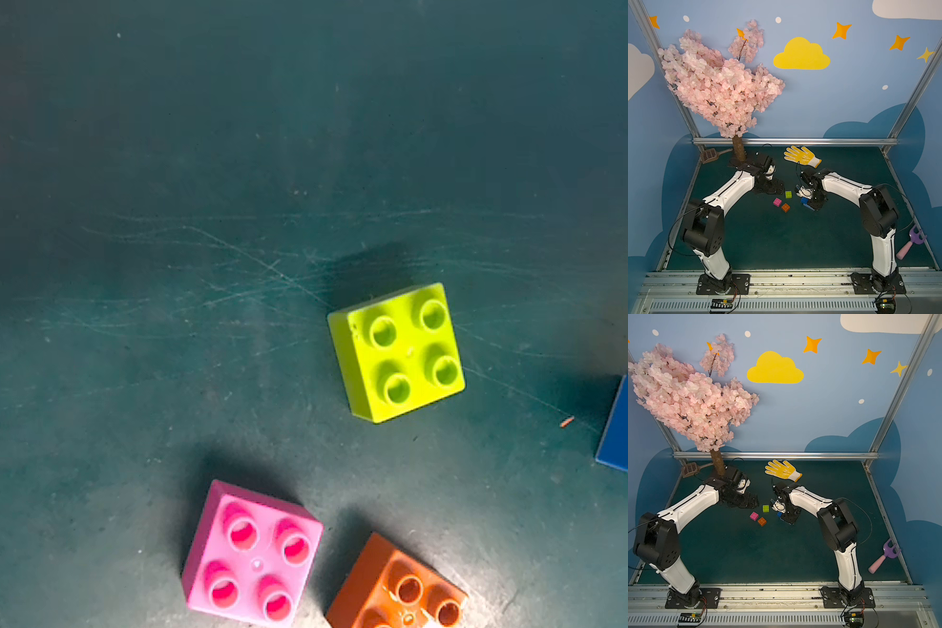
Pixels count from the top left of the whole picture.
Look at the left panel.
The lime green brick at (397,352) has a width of 3.5 cm.
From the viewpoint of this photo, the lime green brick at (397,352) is 18.7 cm away.
